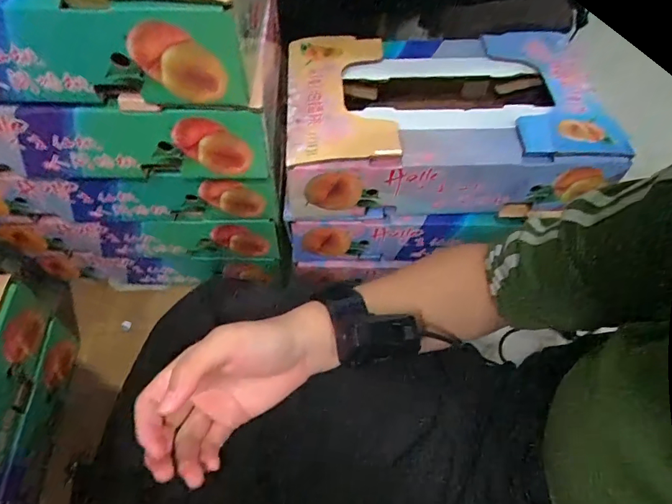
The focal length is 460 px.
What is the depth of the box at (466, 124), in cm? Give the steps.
Edge pixels: (284, 162), (632, 145)
Actual size: about 47.7 cm
Size in the image = sqrt((632 - 284)^2 + (162 - 145)^2) = 348 px
Distance from the camera = focal length * actual size / size in the image = 460 * 47.7 / 348 = 63.1 cm
